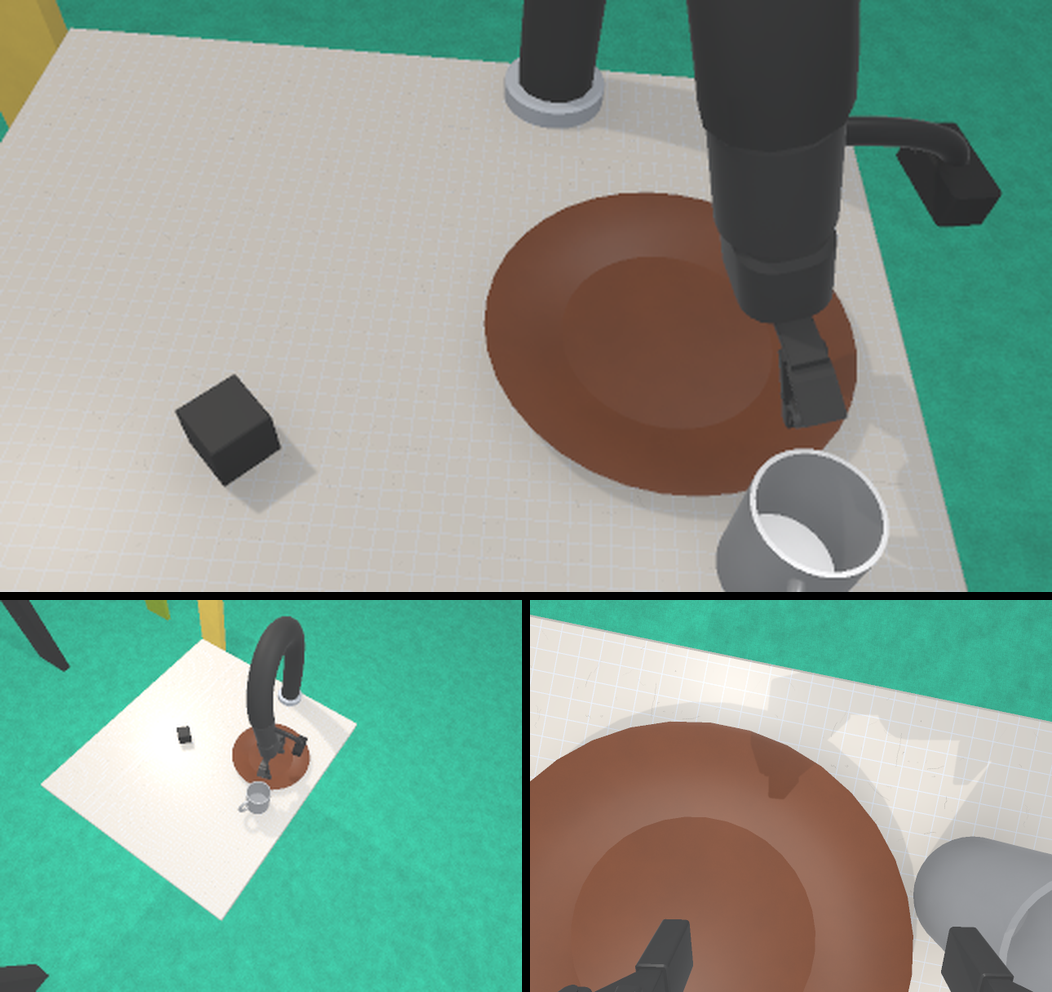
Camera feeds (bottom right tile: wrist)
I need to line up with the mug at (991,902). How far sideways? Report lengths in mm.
74 mm to the right
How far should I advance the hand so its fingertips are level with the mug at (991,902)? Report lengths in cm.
2.0 cm
